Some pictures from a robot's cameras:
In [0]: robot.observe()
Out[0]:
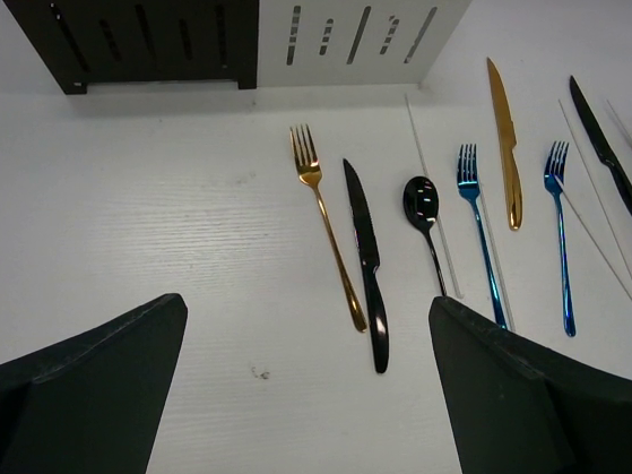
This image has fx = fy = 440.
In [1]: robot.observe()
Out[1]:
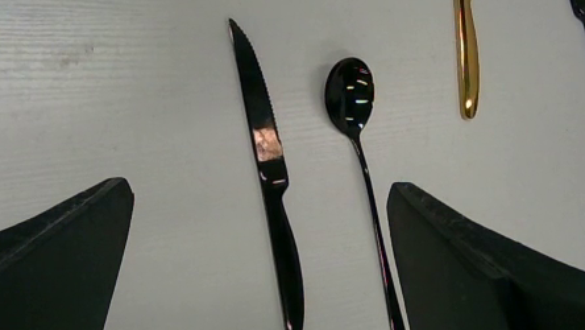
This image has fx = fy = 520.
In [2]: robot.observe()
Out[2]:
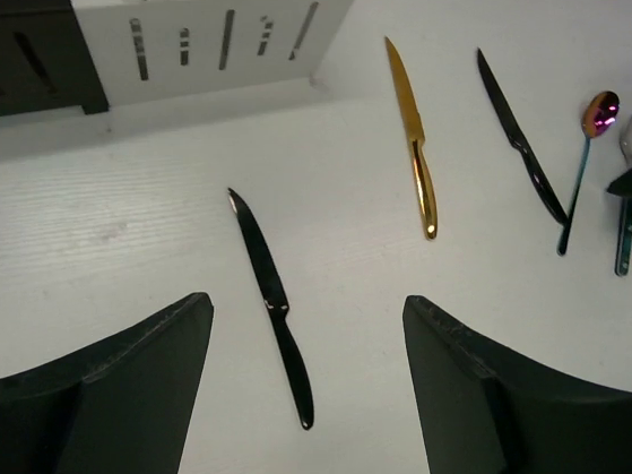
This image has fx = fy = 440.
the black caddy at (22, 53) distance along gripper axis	18.4 cm
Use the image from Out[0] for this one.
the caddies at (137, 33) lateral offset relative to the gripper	left 15.2 cm
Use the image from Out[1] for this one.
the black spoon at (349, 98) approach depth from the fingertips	15.6 cm
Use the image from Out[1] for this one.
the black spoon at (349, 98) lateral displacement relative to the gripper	right 5.2 cm
